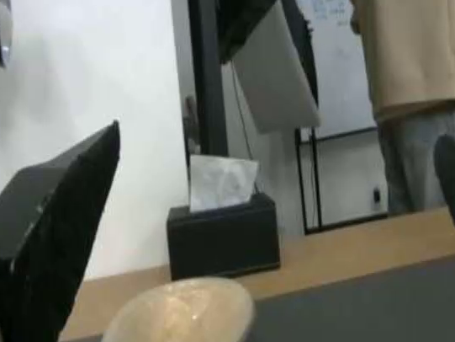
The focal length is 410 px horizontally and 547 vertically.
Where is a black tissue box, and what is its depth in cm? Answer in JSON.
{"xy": [229, 243], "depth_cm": 73.4}
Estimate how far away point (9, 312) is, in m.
0.077
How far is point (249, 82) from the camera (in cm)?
218.9
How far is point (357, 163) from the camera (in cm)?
314.4
